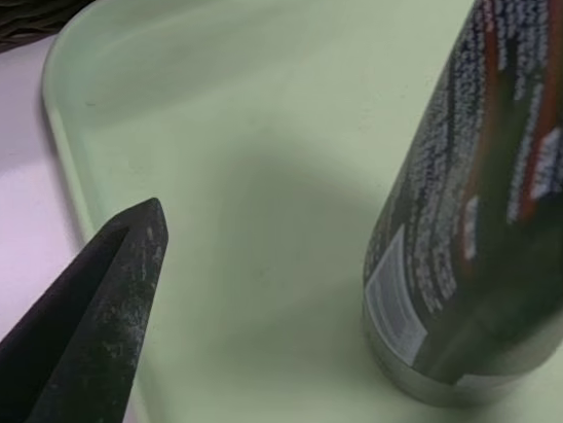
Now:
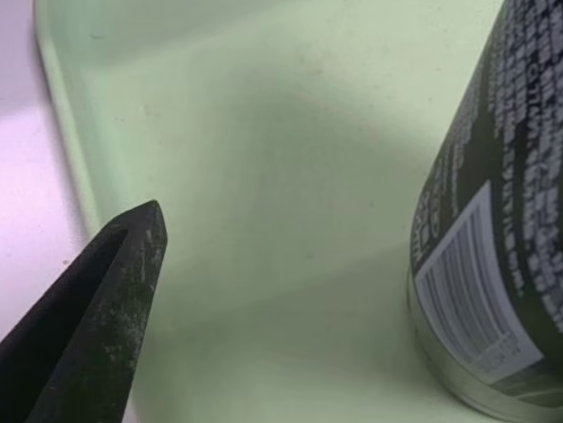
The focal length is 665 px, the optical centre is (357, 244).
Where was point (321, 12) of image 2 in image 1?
[269, 85]
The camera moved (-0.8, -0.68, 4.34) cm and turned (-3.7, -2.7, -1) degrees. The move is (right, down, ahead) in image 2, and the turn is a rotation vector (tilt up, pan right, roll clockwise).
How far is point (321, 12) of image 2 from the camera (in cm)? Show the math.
Same point in image 1: (269, 85)
Lens distortion: small
Corrected for the turn = (269, 85) rotated by (3.7, 2.7, 1) degrees = (303, 38)
Disparity in y = 38 − 12 = 26 px
Pixels from centre = 38 − 244 = -206 px
Depth = (focal length × move down − pixels from centre × move ahead) ÷ disparity = (665 × (-0.68) − (-206) × 4.34) ÷ 26 = (-452.2 − (-894.04)) ÷ 26 = 441.84 ÷ 26 = 17.0 cm
